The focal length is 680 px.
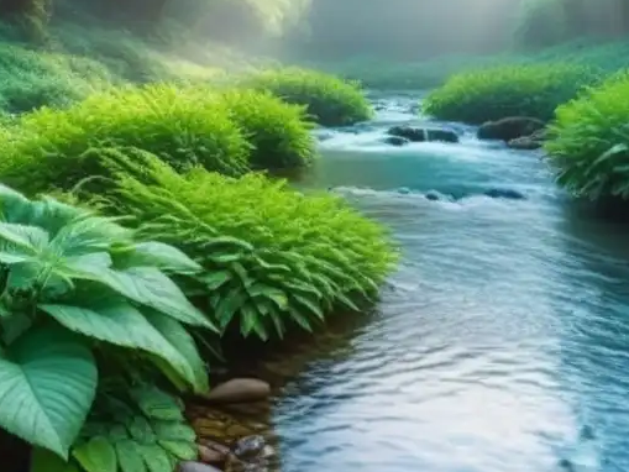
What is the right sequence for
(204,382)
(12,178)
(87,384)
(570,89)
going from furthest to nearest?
(570,89) → (12,178) → (204,382) → (87,384)

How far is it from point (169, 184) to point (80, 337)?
7.98 ft

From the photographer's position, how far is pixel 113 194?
5648mm

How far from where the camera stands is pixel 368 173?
35.1 ft

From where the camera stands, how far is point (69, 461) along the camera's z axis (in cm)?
267

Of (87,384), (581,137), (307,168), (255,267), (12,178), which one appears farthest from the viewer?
(307,168)

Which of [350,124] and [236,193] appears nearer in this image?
[236,193]

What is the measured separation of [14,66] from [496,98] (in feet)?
36.1

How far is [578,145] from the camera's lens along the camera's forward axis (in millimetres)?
8446

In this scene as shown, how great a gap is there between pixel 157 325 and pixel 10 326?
0.59 m

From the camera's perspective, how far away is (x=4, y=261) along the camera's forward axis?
2.65 metres

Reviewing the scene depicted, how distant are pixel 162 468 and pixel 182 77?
19.7 meters

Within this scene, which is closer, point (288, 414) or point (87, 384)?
point (87, 384)

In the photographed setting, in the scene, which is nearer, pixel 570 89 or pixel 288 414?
pixel 288 414

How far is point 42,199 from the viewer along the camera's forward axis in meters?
4.26

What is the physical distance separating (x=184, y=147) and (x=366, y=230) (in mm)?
3401

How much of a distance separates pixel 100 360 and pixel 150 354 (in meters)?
0.20

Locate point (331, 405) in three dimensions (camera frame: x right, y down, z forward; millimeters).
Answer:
(108, 865, 3604)

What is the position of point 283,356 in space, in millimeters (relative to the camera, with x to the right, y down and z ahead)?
(-159, 705, 4192)

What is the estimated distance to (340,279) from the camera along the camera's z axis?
481 centimetres

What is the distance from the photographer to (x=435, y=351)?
420cm

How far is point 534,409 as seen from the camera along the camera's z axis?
3442mm

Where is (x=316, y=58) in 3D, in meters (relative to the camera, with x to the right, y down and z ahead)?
(0.40, -17.06, 65.07)
